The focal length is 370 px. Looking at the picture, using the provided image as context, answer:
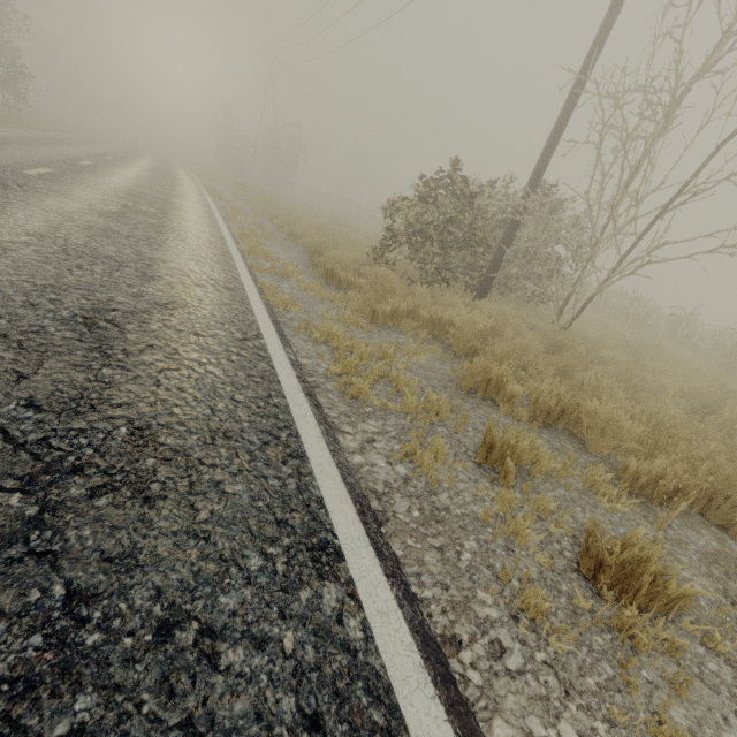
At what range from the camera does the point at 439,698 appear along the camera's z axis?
1.32 metres

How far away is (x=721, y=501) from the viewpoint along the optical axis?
3.46 metres

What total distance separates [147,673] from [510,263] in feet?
40.7

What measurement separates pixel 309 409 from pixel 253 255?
572cm

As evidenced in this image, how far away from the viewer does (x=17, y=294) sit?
2.83 meters

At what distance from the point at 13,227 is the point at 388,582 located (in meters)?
5.41

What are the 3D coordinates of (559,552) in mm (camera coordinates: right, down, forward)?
(1234, 1190, 2387)

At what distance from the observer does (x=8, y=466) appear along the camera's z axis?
1.54 m

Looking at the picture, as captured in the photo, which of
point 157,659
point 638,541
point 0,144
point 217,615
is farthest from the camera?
point 0,144

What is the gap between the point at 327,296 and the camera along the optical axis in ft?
20.3

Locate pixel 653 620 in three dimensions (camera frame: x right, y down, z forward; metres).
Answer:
(1.63, 1.44, 2.11)

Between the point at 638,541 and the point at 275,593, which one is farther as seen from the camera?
the point at 638,541

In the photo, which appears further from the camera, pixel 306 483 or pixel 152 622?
pixel 306 483

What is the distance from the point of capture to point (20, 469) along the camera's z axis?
60.8 inches

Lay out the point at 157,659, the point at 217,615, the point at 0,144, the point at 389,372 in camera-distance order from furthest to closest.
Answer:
the point at 0,144 > the point at 389,372 > the point at 217,615 > the point at 157,659

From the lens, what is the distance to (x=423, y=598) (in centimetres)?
177

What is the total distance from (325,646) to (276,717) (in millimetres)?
257

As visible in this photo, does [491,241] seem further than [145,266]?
Yes

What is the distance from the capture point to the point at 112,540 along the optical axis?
141cm

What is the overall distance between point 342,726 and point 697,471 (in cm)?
415

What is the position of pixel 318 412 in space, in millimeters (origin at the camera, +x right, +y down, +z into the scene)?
(-385, 340, 2830)

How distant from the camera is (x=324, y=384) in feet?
11.2

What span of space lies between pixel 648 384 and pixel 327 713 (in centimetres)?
796
